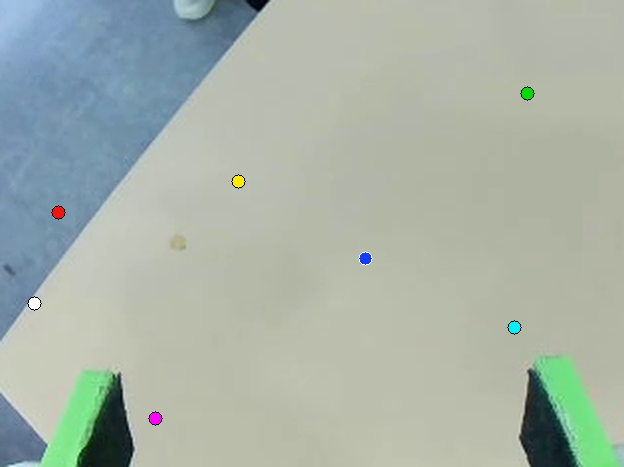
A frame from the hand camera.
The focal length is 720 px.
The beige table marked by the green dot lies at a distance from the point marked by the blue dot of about 9.3 inches.
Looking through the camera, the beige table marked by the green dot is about 27.6 inches away.
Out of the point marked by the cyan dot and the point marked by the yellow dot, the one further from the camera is the point marked by the yellow dot.
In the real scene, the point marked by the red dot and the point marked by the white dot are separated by 44.8 inches, point to point.
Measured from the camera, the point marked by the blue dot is 27.3 inches away.
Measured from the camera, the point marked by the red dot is 71.9 inches away.
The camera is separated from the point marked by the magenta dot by 27.3 inches.
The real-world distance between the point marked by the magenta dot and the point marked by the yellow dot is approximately 10.2 inches.
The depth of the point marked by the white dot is 29.8 inches.
